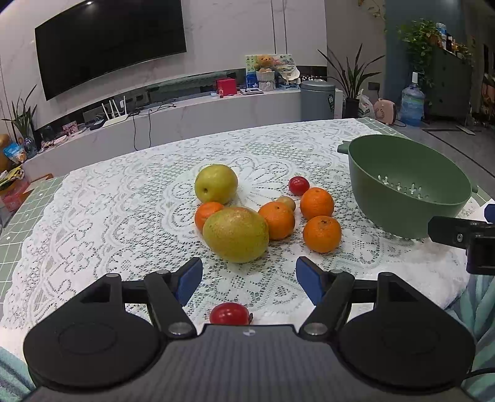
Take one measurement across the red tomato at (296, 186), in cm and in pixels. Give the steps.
Real span ≈ 2.9 cm
Edges: (291, 192), (305, 178)
Span in pixels = √((305 - 291)² + (192 - 178)²) = 20 px
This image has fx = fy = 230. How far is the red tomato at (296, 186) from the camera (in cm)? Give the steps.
Depth = focal length · real span / span in pixels = 230 · 2.9 / 20 = 33.4 cm
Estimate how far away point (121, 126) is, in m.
1.358
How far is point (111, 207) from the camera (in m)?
0.362
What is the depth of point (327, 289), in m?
0.100
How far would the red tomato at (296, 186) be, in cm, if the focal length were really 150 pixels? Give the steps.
Depth = focal length · real span / span in pixels = 150 · 2.9 / 20 = 21.8 cm
